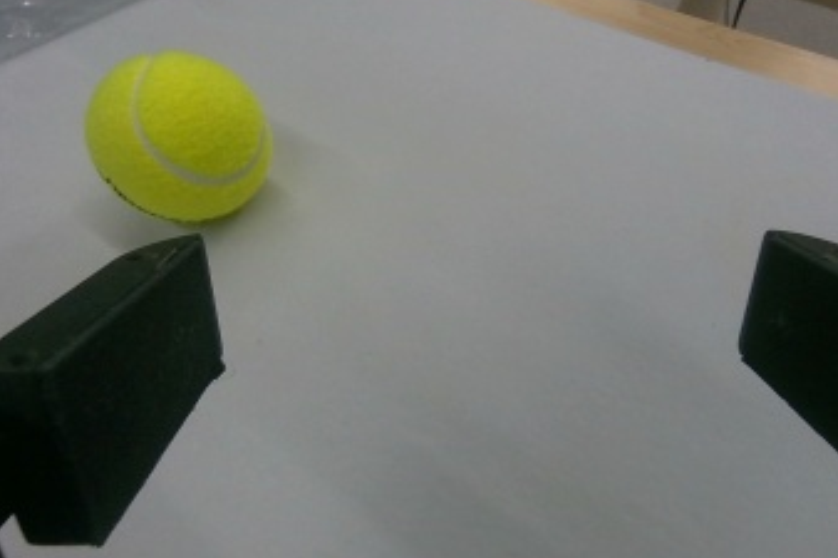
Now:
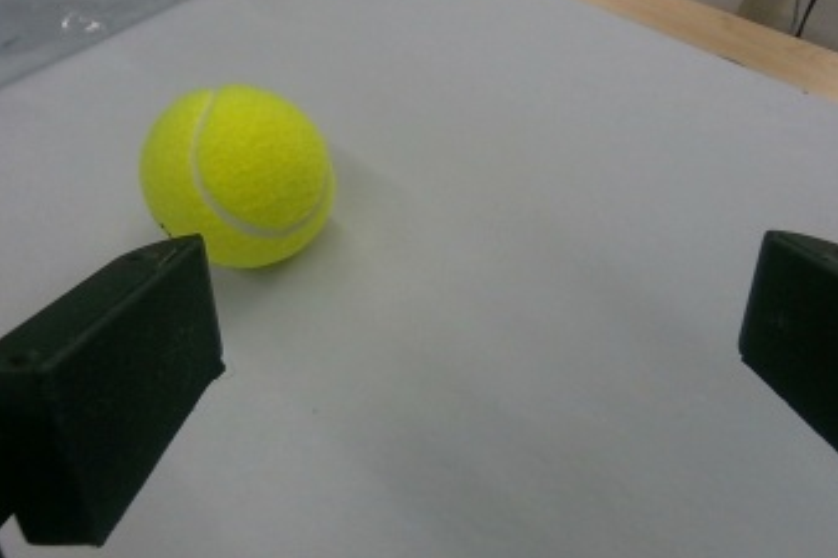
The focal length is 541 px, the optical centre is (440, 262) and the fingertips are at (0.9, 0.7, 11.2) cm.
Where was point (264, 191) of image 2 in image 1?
[202, 140]
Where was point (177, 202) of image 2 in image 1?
[119, 152]
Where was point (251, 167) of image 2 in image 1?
[188, 117]
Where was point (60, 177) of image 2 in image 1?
[11, 158]
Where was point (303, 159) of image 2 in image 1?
[238, 113]
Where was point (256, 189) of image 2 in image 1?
[194, 138]
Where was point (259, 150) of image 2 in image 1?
[195, 102]
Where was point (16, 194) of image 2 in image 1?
out of view
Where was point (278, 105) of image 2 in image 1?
[213, 65]
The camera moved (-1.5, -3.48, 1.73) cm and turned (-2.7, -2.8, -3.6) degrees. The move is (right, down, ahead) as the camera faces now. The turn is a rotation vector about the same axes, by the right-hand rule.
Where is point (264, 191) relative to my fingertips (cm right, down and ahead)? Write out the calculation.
In image 1: (202, 140)
Lens distortion: small
With the camera's turn undone = (202, 140) rotated by (2.7, 2.8, 3.6) degrees = (239, 102)
Parallax in y = 102 - 191 = -89 px
Pixels from centre = 102 - 262 = -160 px
Depth = (focal length * move down - pixels from centre * move ahead) / parallax = (541 * (-3.48) - (-160) * 1.73) / (-89) = (-1882.68 - (-276.8)) / (-89) = -1605.88 / (-89) = 18.0 cm
Right of the camera = (x - centre x) * depth / focal length = (264 - 440) * 18.0 / 541 = -5.9 cm
Down from the camera = (y - centre y) * depth / focal length = (191 - 262) * 18.0 / 541 = -2.4 cm
From the fingertips = (right, down, depth) - fingertips = (-5.9, -2.4, 18.0) - (0.9, 0.7, 11.2) = (-6.8, -3.1, 6.8) cm
Between the fingers? no
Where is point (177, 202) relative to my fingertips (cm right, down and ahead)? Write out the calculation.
In image 1: (119, 152)
Lens distortion: small
With the camera's turn undone = (119, 152) rotated by (2.7, 2.8, 3.6) degrees = (158, 110)
Parallax in y = 110 - 202 = -92 px
Pixels from centre = 110 - 262 = -152 px
Depth = (focal length * move down - pixels from centre * move ahead) / parallax = (541 * (-3.48) - (-152) * 1.73) / (-92) = (-1882.68 - (-262.96)) / (-92) = -1619.72 / (-92) = 17.6 cm
Right of the camera = (x - centre x) * depth / focal length = (177 - 440) * 17.6 / 541 = -8.6 cm
Down from the camera = (y - centre y) * depth / focal length = (202 - 262) * 17.6 / 541 = -2.0 cm
From the fingertips = (right, down, depth) - fingertips = (-8.6, -2.0, 17.6) - (0.9, 0.7, 11.2) = (-9.5, -2.7, 6.4) cm
Between the fingers? no
